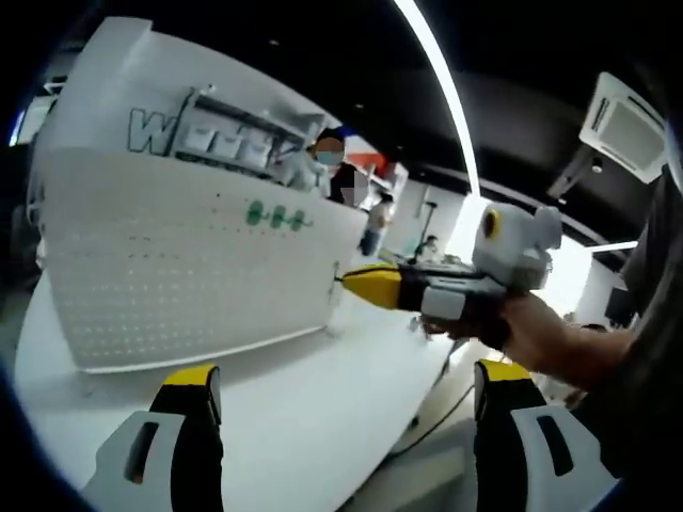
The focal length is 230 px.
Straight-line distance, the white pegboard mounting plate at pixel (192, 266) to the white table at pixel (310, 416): 34 cm.
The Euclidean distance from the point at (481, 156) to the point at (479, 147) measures 30 cm.
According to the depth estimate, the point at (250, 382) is 38 cm from the camera.
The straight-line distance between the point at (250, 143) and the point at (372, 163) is 278 cm.
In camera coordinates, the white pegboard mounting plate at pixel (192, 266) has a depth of 31 cm.
